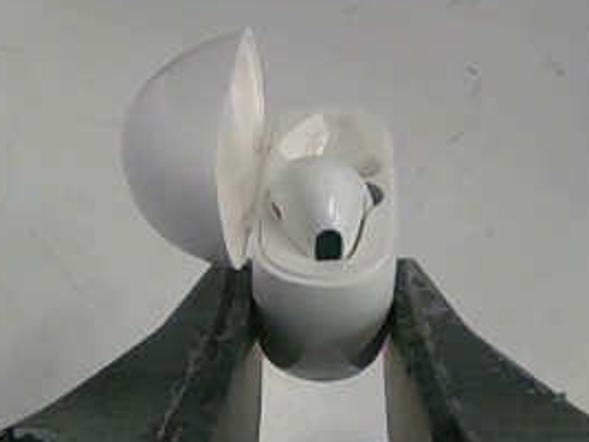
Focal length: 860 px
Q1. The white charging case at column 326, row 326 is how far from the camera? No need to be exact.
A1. Its depth is about 12 cm.

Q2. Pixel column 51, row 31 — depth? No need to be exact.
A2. 29 cm.

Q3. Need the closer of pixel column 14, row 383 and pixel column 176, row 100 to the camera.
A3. Pixel column 176, row 100 is closer.

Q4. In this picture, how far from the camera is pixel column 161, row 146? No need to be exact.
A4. Looks like 12 cm.

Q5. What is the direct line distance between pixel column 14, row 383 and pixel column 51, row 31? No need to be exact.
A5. Around 12 cm.

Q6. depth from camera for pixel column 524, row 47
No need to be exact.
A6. Somewhere near 36 cm.

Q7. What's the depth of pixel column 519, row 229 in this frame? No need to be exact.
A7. The depth is 31 cm.

